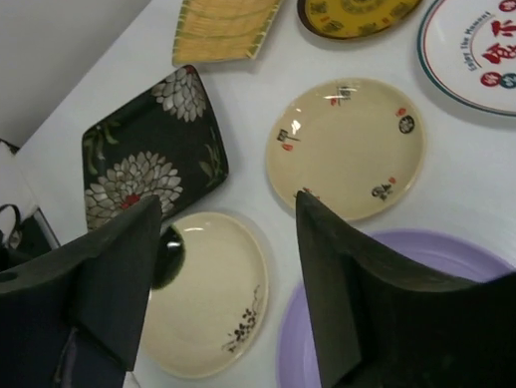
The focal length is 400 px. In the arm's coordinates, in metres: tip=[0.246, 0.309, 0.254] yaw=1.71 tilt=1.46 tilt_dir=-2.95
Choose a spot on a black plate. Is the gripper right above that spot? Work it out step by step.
Black plate: pixel (145, 149)
Going straight down, the gripper lands at: (355, 309)
Error right in the picture: about -0.223 m
Error up in the picture: about 0.206 m
Picture right, in the arm's axes = (cos(yaw), sin(yaw)) = (cos(1.71), sin(1.71)) = (-0.139, 0.990)
Picture up, in the arm's axes = (-sin(yaw), cos(yaw)) = (-0.990, -0.139)
Move = error right * picture right + error up * picture up = -0.223 * (-0.139, 0.990) + 0.206 * (-0.990, -0.139) = (-0.173, -0.249) m
Goal = tip + move = (0.246, 0.309) + (-0.173, -0.249) = (0.073, 0.060) m
Length of the move = sqrt((-0.173)^2 + (-0.249)^2) = 0.303 m
Lined up (within 0.02 m)? 0.303 >= 0.02, so no
